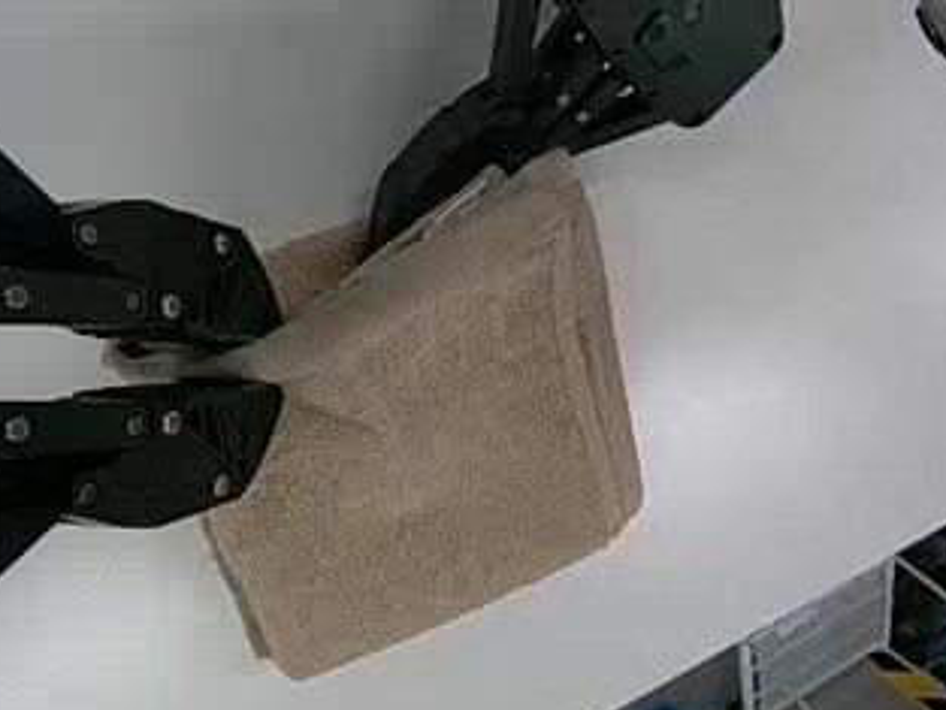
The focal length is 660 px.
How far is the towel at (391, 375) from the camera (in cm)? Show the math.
Physical span ≈ 18.6 cm
Opposite edges: (329, 229), (489, 601)
Span in pixels = √((489 - 329)² + (601 - 229)²) = 405 px
Distance = focal length · physical span / span in pixels = 660 · 18.6 / 405 = 30.3 cm
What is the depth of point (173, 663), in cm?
31.6
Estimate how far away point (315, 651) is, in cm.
28.4
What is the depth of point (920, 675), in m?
2.016
